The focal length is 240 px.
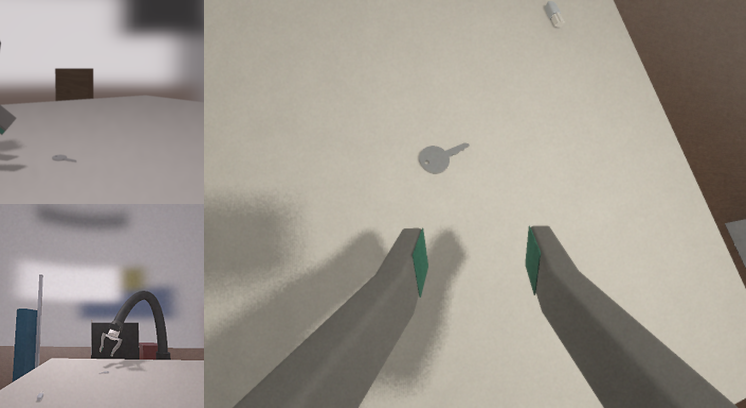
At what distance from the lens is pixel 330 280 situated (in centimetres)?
15.0

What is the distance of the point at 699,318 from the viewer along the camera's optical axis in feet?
0.762

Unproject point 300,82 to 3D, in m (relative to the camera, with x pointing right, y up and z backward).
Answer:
(-0.139, 0.097, -0.188)

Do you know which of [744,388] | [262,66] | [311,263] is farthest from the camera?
[744,388]

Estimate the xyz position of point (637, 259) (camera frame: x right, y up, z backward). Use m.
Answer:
(0.161, -0.055, -0.233)

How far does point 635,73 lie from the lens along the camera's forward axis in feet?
1.147

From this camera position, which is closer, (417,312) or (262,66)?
(417,312)

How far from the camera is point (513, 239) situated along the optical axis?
0.653 ft

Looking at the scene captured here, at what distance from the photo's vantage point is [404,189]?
184mm

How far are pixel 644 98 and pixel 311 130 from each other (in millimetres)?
408

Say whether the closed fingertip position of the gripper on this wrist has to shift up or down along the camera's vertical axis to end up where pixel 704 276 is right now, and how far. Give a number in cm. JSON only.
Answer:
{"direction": "down", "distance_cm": 5.7}

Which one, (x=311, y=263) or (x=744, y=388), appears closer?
(x=311, y=263)

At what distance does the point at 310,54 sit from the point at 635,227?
34.4 cm

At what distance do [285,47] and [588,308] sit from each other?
0.277 m

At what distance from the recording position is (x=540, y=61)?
0.290 metres

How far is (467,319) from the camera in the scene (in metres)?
0.167

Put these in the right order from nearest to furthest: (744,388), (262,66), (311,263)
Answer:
(311,263) → (262,66) → (744,388)

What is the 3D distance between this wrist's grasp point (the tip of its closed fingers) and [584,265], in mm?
140

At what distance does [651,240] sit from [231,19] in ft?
1.397

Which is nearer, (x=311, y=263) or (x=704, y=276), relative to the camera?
(x=311, y=263)

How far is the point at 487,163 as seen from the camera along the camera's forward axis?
21.7 centimetres

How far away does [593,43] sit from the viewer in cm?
34.1

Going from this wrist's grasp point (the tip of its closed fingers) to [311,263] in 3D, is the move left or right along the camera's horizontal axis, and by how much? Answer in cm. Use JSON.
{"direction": "left", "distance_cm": 10.5}

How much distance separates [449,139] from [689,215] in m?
0.294

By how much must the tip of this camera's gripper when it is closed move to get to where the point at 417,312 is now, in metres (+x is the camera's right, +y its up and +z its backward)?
(-0.040, -0.052, -0.042)

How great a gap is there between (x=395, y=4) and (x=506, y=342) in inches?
13.17

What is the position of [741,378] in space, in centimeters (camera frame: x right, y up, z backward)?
(25.3, -16.5, -22.3)
